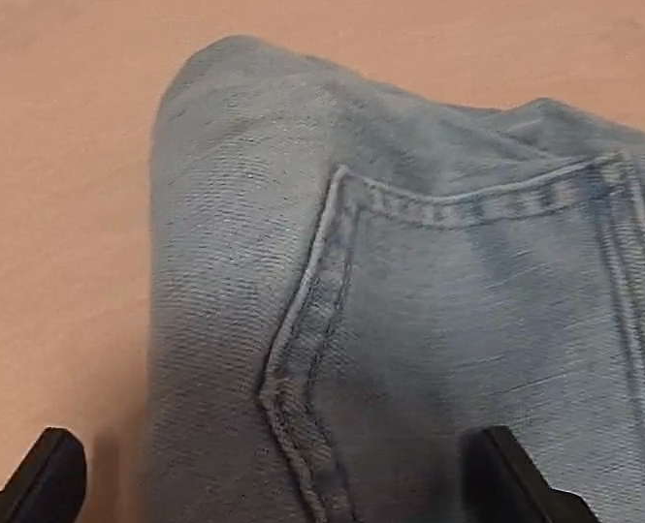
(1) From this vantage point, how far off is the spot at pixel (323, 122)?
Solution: That's 11.9 cm.
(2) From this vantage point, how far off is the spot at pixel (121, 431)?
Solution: That's 13.4 cm.
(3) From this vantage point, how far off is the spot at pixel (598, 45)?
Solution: That's 21.1 cm.
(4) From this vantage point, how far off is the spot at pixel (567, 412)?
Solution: That's 10.6 cm.
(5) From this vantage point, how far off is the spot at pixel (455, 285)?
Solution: That's 11.3 cm.
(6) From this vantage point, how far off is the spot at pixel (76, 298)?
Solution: That's 15.1 cm.
